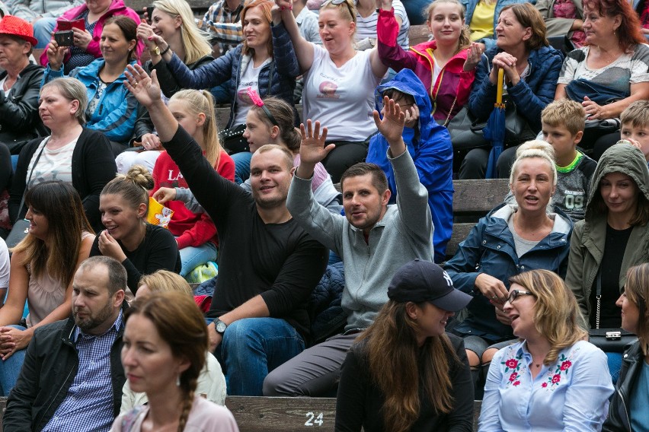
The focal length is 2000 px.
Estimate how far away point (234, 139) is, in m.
13.797
